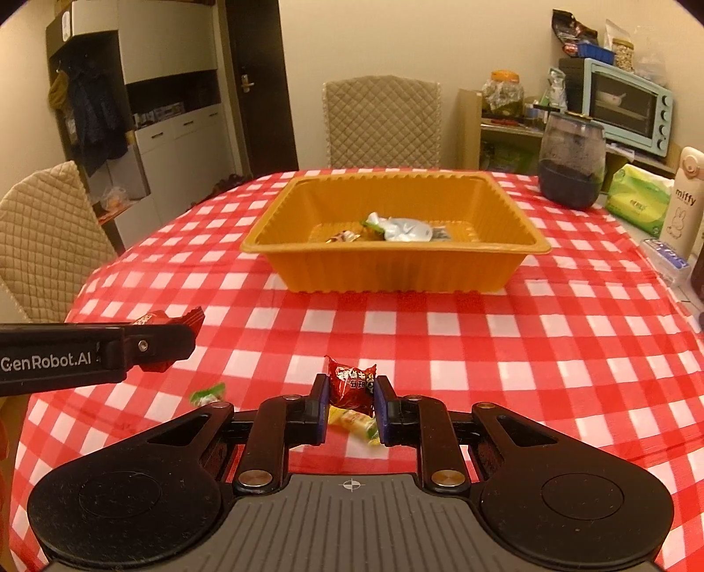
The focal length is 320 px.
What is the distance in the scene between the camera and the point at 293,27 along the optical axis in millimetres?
1032

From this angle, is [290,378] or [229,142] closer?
[290,378]

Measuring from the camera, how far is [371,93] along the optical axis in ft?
3.34

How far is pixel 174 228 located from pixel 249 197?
0.15 m

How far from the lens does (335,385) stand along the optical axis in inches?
5.27

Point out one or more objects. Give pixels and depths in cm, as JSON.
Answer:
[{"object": "checked tablecloth", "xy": [484, 352], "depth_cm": 25.0}, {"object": "small red wrapped candy", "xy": [350, 384], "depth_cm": 13.4}, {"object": "orange tray", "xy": [396, 268], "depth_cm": 28.7}]

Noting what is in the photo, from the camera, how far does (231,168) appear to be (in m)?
2.93

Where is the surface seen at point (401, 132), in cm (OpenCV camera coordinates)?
(18.4, -62.9, 108.4)

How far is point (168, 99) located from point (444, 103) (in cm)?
229.1

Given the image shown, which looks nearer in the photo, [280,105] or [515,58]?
[515,58]

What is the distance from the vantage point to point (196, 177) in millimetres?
2438

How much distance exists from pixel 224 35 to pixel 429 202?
3.25 meters

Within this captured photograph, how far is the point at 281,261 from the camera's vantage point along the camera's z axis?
0.949 ft

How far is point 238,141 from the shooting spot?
2867 mm

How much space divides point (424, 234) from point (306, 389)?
201mm

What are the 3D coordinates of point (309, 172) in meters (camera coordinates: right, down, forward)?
(-0.089, -0.276, 0.649)

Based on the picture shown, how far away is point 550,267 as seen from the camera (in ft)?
1.09
